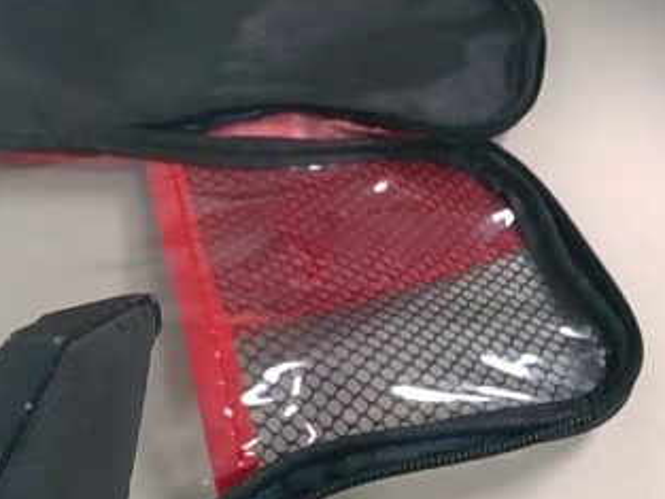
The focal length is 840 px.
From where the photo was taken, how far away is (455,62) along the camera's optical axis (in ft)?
0.965

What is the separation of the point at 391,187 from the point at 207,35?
0.318ft

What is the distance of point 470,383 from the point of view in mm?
220

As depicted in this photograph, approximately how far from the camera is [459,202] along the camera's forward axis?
0.262m

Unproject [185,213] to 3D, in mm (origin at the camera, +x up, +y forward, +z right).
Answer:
(11, 252, -43)

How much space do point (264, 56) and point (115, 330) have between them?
0.718ft

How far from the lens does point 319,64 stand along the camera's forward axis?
0.293 m

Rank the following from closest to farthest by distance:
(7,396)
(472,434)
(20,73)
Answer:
(7,396) → (472,434) → (20,73)

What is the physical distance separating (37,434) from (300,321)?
16.0 centimetres

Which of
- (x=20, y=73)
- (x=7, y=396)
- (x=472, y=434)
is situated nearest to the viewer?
(x=7, y=396)

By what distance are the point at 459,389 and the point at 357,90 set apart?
0.373 feet

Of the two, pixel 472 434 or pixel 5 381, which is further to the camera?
pixel 472 434

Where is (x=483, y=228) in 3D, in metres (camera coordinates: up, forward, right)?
(0.007, 0.256, 0.046)

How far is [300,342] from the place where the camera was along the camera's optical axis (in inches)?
8.80

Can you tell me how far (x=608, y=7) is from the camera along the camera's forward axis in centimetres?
33.2

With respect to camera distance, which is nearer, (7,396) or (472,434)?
(7,396)

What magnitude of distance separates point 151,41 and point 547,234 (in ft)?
0.516

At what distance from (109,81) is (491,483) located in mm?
184

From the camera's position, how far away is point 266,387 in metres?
0.213

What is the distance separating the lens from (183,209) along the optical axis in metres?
0.253

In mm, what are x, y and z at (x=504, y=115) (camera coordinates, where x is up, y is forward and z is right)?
(44, 275, 57)

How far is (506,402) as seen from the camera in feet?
0.711

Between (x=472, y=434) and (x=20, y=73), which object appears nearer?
(x=472, y=434)
